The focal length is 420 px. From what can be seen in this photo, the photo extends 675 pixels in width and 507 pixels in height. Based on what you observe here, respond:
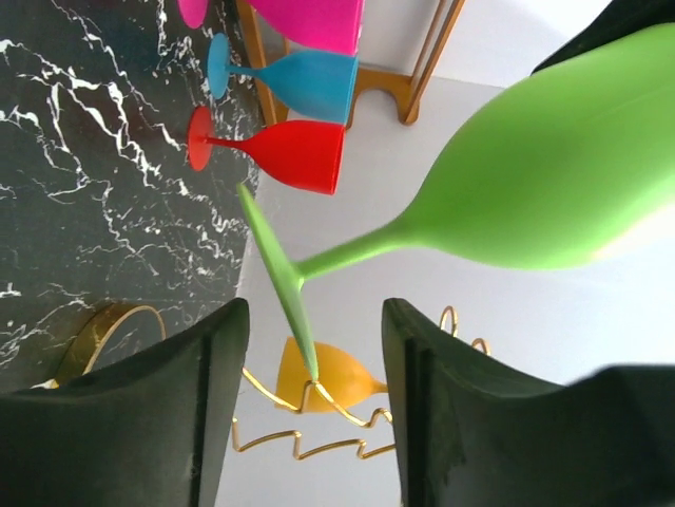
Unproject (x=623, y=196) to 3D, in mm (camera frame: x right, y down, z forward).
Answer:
(90, -19, 129)

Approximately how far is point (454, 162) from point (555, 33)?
0.744m

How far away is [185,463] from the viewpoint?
0.281 ft

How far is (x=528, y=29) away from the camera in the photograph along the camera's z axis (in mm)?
709

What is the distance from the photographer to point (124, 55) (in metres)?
0.311

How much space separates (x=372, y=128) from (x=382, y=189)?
0.437ft

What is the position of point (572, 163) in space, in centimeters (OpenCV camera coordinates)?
(7.3, -2.9, 12.9)

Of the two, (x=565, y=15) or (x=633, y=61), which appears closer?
(x=633, y=61)

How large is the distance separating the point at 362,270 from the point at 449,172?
698 mm

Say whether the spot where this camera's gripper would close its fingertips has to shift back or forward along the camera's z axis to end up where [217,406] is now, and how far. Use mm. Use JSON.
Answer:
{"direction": "back", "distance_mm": 40}

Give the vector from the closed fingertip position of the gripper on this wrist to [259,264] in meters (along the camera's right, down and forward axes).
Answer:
(-0.149, -0.003, 0.683)

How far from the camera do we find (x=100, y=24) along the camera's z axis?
10.98 inches

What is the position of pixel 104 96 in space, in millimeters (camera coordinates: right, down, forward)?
(-168, -116, 296)

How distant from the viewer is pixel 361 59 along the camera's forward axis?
2.825 ft

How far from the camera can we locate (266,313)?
2.703 feet

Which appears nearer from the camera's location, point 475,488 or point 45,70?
point 475,488

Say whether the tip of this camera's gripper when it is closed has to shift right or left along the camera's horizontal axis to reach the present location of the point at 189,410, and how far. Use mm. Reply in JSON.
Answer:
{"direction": "left", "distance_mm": 24}

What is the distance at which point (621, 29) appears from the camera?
162 millimetres

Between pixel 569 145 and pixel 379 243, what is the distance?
0.068 m

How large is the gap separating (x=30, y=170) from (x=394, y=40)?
0.716 metres

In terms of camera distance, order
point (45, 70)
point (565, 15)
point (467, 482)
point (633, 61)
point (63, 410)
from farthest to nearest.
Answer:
1. point (565, 15)
2. point (45, 70)
3. point (633, 61)
4. point (467, 482)
5. point (63, 410)

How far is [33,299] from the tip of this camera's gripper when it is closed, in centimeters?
21.6

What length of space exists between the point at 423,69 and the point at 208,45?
0.455 metres

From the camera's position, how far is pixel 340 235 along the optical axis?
2.777 ft

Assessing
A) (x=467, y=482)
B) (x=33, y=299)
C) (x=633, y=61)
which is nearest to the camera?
(x=467, y=482)

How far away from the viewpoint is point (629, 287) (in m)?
0.827

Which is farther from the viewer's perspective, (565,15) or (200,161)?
(565,15)
